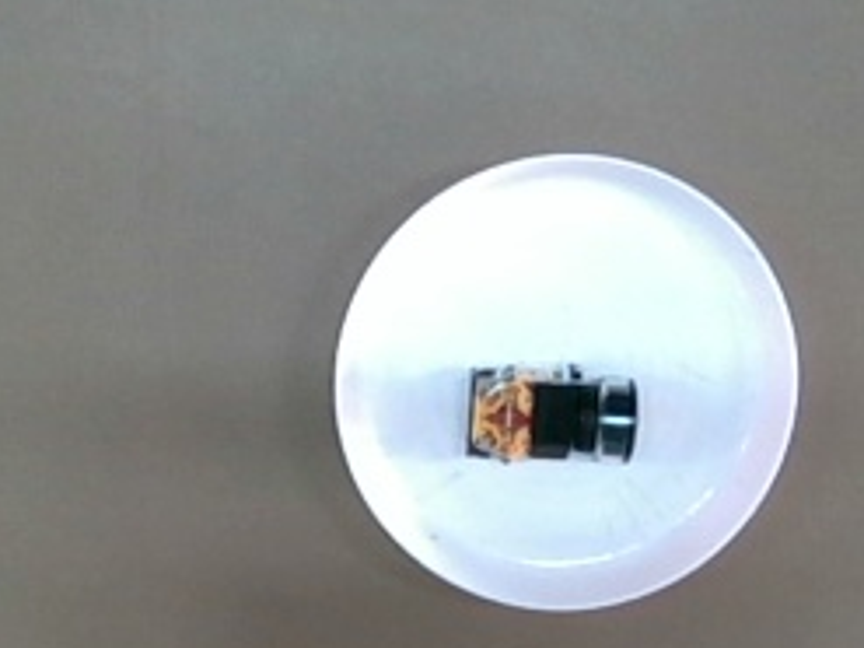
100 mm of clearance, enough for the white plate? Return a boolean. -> false
